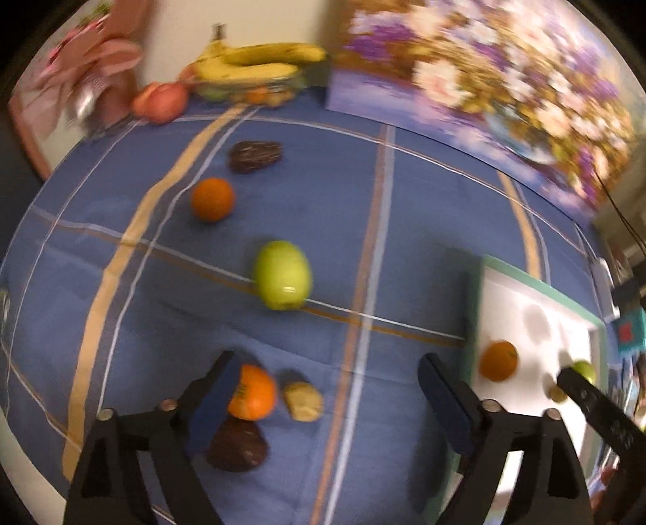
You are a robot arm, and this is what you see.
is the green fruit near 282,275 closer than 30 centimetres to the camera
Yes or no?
Yes
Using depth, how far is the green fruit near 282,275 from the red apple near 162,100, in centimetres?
Best guess: 35.3 centimetres.
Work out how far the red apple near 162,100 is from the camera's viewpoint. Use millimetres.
It's 231 millimetres away.
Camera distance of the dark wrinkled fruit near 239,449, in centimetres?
Estimated at 11.4 centimetres.
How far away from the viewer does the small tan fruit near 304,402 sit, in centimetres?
About 13.7 centimetres from the camera.
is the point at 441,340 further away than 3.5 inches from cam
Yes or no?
Yes
